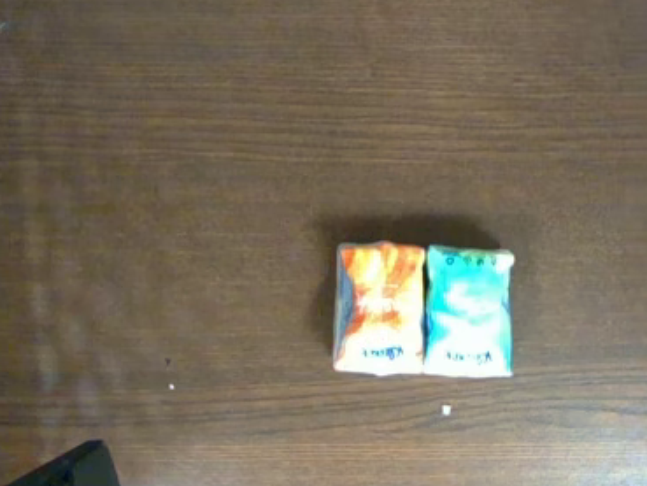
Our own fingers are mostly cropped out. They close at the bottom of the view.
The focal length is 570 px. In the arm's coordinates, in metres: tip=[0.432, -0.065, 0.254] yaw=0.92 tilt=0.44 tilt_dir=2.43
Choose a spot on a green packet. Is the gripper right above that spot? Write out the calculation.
Green packet: pixel (469, 272)
Spot straight below the gripper: (389, 319)
Gap right in the image ~ 0.044 m
Gap up in the image ~ 0.028 m
Image right, in the arm's axes = (cos(yaw), sin(yaw)) = (cos(0.92), sin(0.92)) = (0.606, 0.796)
Image up, in the arm's axes = (-sin(yaw), cos(yaw)) = (-0.796, 0.606)
Move = gap right * image right + gap up * image up = 0.044 * (0.606, 0.796) + 0.028 * (-0.796, 0.606) = (0.004, 0.052) m
Target = tip + move = (0.432, -0.065) + (0.004, 0.052) = (0.436, -0.013) m
Distance to move = sqrt(0.004**2 + 0.052**2) = 0.052 m
Lined up (within 0.02 m)? 0.052 >= 0.02, so no
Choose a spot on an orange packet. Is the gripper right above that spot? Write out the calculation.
Orange packet: pixel (379, 286)
Spot straight below the gripper: (389, 319)
Gap right in the image ~ -0.007 m
Gap up in the image ~ 0.019 m
Image right, in the arm's axes = (cos(yaw), sin(yaw)) = (cos(0.92), sin(0.92)) = (0.606, 0.796)
Image up, in the arm's axes = (-sin(yaw), cos(yaw)) = (-0.796, 0.606)
Move = gap right * image right + gap up * image up = -0.007 * (0.606, 0.796) + 0.019 * (-0.796, 0.606) = (-0.019, 0.006) m
Target = tip + move = (0.432, -0.065) + (-0.019, 0.006) = (0.413, -0.059) m
Distance to move = sqrt((-0.019)**2 + 0.006**2) = 0.01992 m
Lined up (within 0.02 m)? 0.01992 < 0.02, so yes
